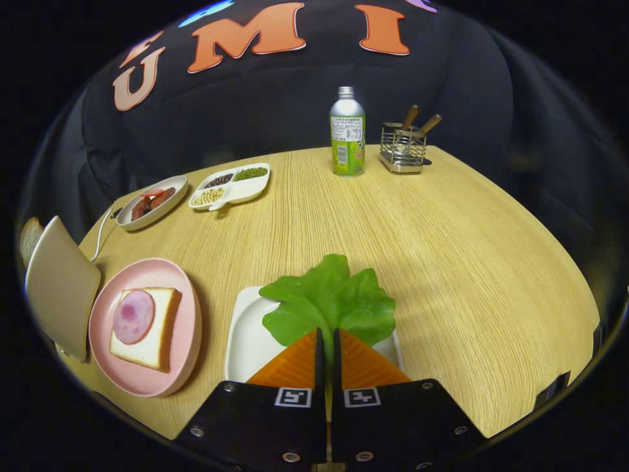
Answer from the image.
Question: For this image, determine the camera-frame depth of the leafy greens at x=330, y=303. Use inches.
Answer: About 6.3 inches from the camera.

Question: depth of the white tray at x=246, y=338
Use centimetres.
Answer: That's 16.4 centimetres.

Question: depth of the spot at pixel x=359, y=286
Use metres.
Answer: Approximately 0.174 metres.

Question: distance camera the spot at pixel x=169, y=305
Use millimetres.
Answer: Close to 176 millimetres.

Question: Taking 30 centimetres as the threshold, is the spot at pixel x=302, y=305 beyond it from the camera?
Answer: No

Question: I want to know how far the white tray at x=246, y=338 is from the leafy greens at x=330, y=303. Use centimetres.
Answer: About 8.7 centimetres apart.

